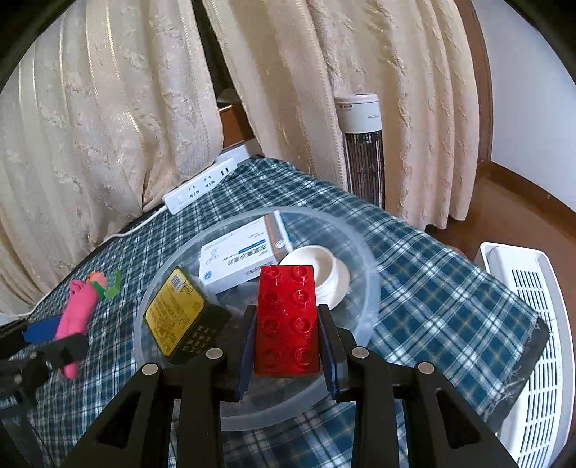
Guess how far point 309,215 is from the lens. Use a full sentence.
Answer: The depth of point 309,215 is 22.3 cm.
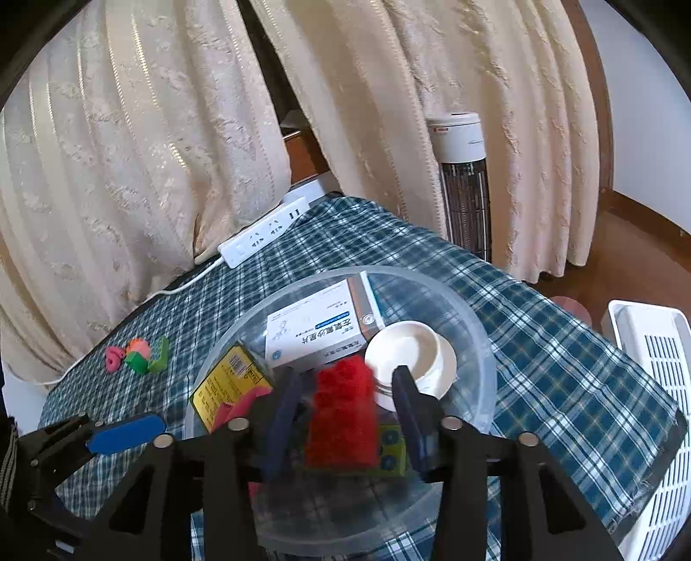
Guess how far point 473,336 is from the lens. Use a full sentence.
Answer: The depth of point 473,336 is 14.6 cm.
